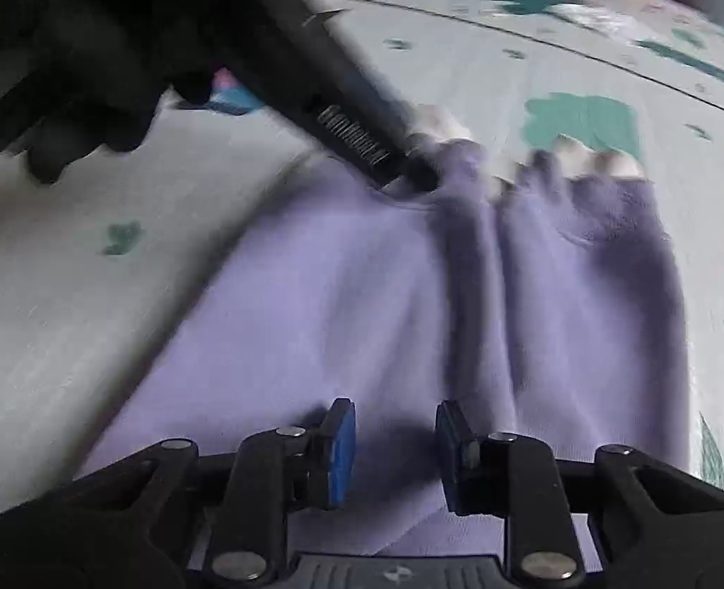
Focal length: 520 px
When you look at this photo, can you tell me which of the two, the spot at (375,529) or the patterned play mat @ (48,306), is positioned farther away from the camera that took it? The patterned play mat @ (48,306)
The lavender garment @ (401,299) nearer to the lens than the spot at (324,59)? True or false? False
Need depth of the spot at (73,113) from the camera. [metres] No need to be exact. 0.15 m
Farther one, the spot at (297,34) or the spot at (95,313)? The spot at (95,313)
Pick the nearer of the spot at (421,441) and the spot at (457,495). The spot at (457,495)
